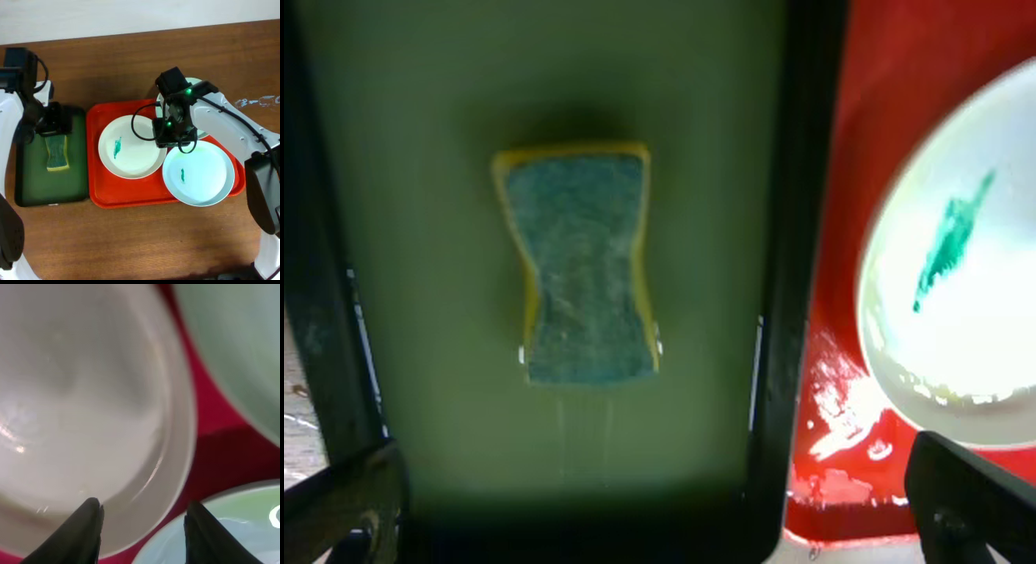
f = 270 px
how far sideways is the white plate at column 43, row 406 from the tool tip
I need it in centimeters. Answer: Left: 5.4 cm
Report the white plate at column 43, row 406's offset above or below the gripper's aim line in the tool frame. I need it in centimeters. Answer: Up: 1.2 cm
How far forward is the white plate at column 43, row 406, measured from the fingertips along where the gripper points? I need it in centimeters. Answer: 6.4 cm
